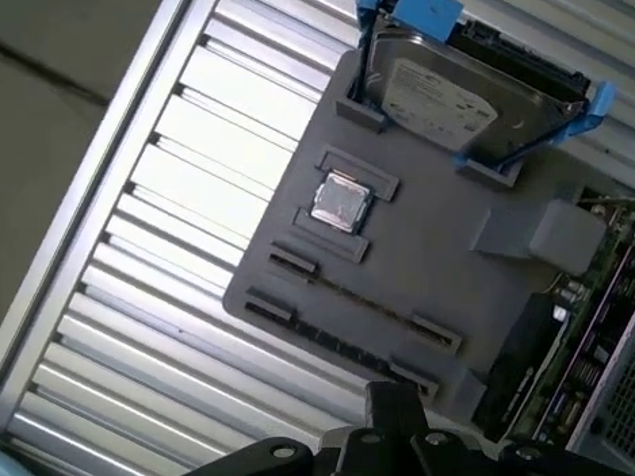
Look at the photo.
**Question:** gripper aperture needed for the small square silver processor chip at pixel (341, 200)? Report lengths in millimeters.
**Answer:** 35 mm.

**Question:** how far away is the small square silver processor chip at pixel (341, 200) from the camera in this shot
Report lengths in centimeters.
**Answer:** 36.4 cm.

